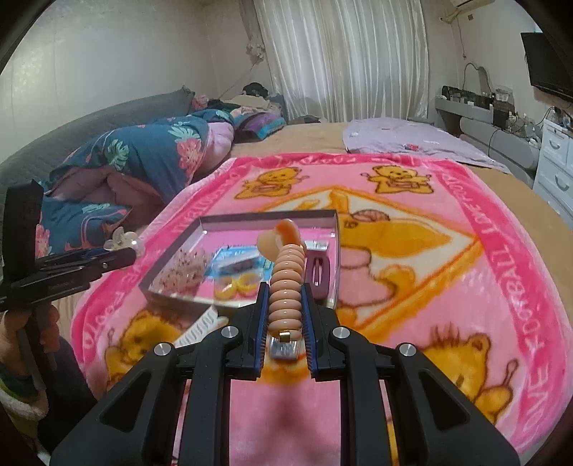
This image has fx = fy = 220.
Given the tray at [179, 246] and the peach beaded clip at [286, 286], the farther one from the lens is the tray.
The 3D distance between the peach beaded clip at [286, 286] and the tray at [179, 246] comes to 36.1 cm.
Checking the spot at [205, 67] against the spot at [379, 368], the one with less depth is the spot at [379, 368].
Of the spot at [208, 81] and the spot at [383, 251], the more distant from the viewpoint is the spot at [208, 81].
